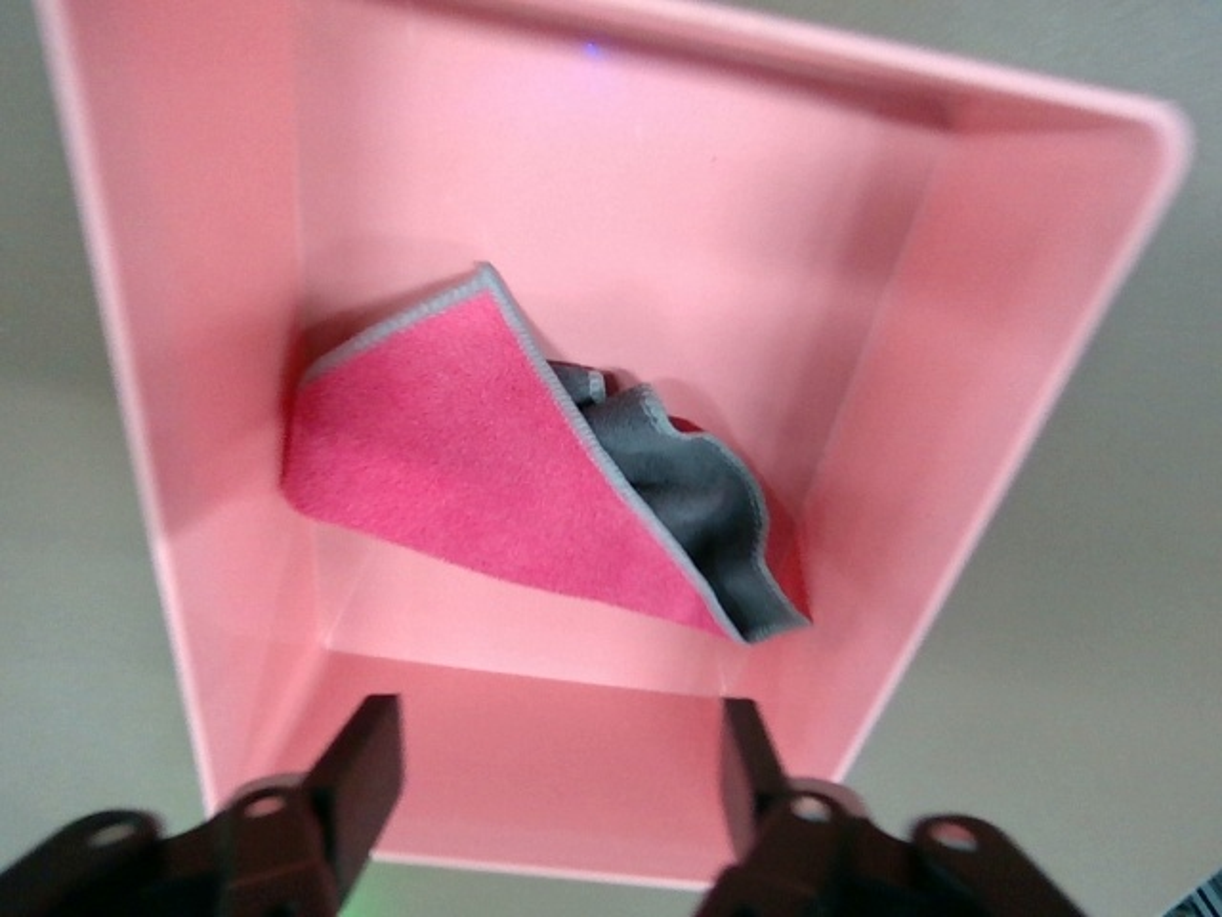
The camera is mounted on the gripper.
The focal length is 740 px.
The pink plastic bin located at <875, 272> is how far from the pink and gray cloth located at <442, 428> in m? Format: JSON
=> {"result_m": 0.175}
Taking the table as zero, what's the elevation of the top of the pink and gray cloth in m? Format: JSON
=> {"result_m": 0.033}
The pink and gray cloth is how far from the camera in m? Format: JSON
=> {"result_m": 0.283}
